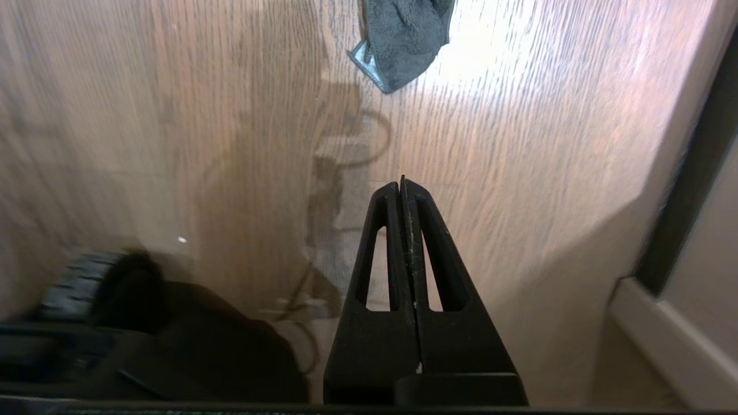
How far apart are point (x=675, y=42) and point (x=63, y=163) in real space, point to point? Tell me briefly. About 736 mm.
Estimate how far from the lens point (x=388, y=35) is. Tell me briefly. Roughly 353 mm.
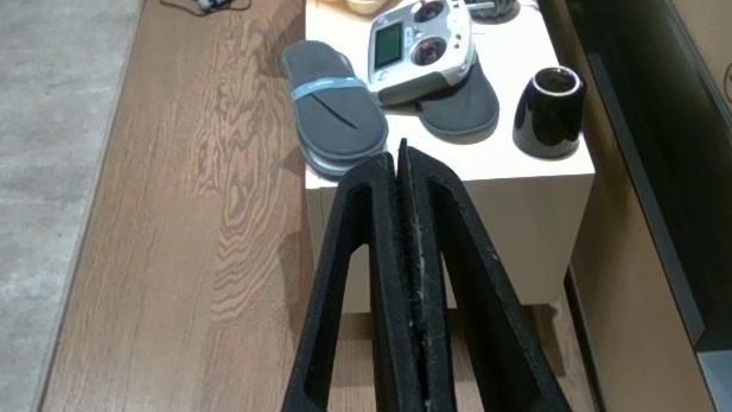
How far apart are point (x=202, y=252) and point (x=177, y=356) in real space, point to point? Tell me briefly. About 224 mm.
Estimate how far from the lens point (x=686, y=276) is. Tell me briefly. Roughly 934 mm.
